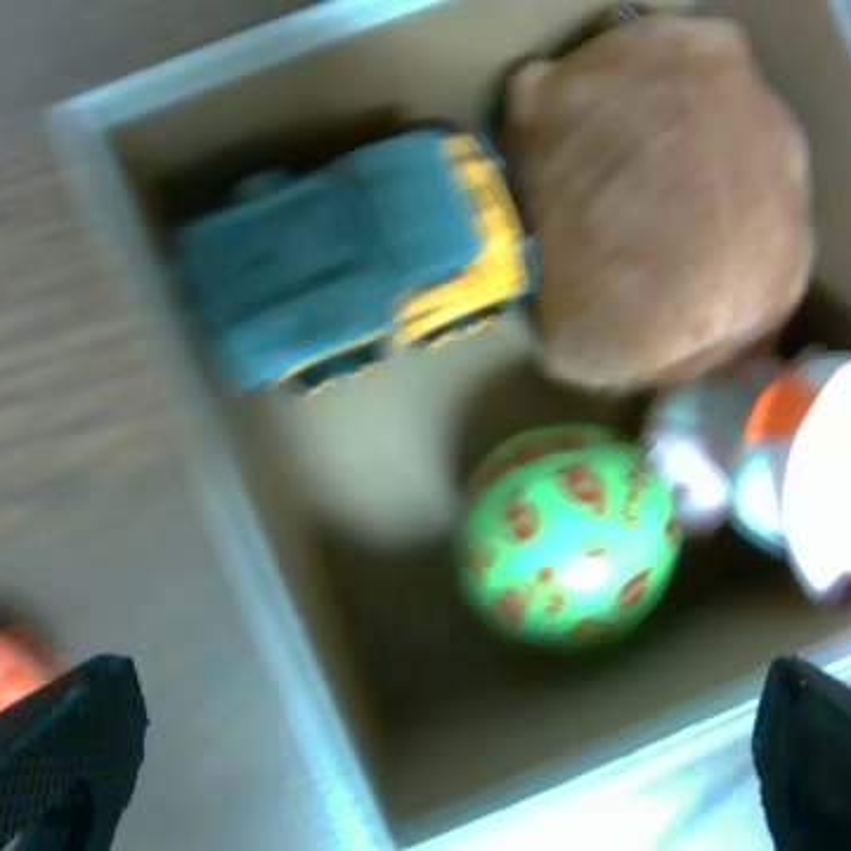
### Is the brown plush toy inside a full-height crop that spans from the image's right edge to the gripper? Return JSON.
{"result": "yes"}

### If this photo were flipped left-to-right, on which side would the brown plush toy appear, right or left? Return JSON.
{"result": "left"}

